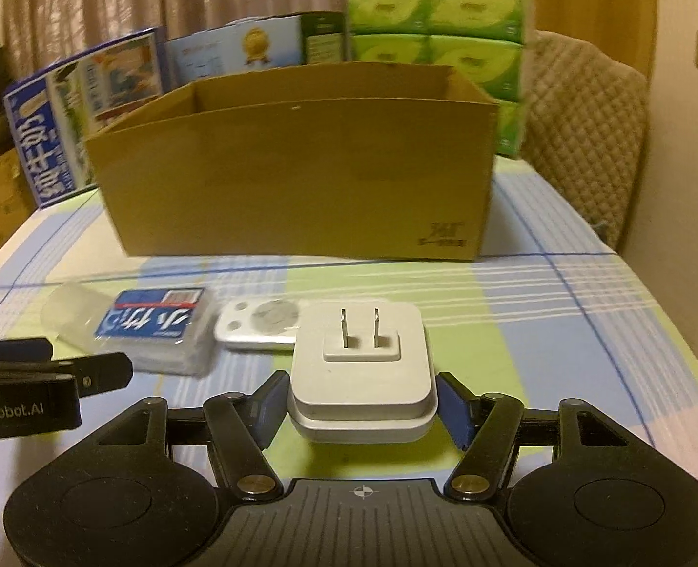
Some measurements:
* **estimated depth of point 509,162:** 44 centimetres
* **point 323,230 observed depth:** 28 centimetres
* **farthest of point 308,212 and point 296,149:** point 308,212
